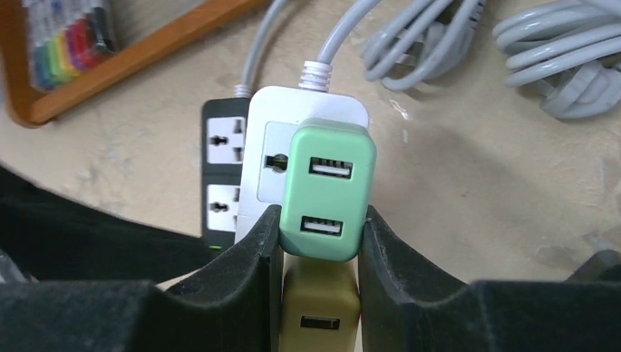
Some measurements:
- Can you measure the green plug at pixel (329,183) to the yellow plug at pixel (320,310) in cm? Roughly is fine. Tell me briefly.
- Straight-line distance, the green plug at pixel (329,183) to the yellow plug at pixel (320,310): 4 cm.
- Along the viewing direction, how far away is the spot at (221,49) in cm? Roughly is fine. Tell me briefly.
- Looking through the camera, the spot at (221,49) is about 33 cm away.
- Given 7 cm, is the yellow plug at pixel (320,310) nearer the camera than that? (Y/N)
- N
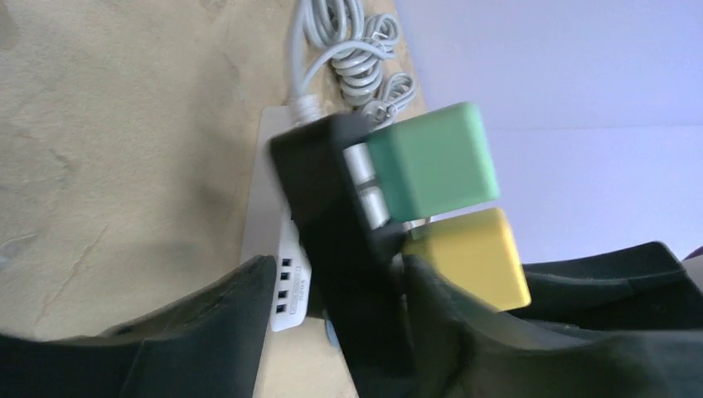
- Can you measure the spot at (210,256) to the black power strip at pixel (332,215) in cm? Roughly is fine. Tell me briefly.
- Straight-line distance, the spot at (210,256) to the black power strip at pixel (332,215): 13 cm.
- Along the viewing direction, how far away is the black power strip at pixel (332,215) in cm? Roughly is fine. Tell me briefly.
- Looking through the camera, the black power strip at pixel (332,215) is about 13 cm away.
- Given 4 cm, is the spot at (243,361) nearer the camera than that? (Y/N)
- N
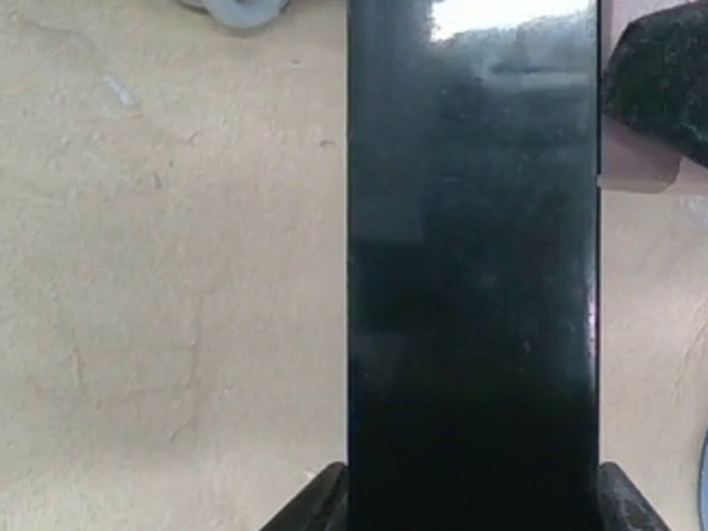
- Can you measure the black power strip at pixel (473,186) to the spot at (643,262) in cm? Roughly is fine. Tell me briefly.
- Straight-line distance, the black power strip at pixel (473,186) to the spot at (643,262): 21 cm.
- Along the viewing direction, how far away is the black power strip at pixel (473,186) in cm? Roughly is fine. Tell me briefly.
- Looking through the camera, the black power strip at pixel (473,186) is about 11 cm away.
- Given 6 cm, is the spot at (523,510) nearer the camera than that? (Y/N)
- N
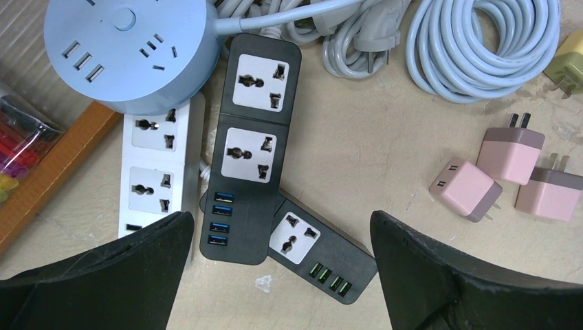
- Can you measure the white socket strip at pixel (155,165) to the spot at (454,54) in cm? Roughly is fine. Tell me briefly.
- Straight-line distance, the white socket strip at pixel (155,165) to the spot at (454,54): 24 cm.
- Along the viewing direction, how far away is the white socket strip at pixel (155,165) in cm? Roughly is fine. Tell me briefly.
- Looking through the camera, the white socket strip at pixel (155,165) is about 22 cm away.
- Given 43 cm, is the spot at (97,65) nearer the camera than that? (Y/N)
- Y
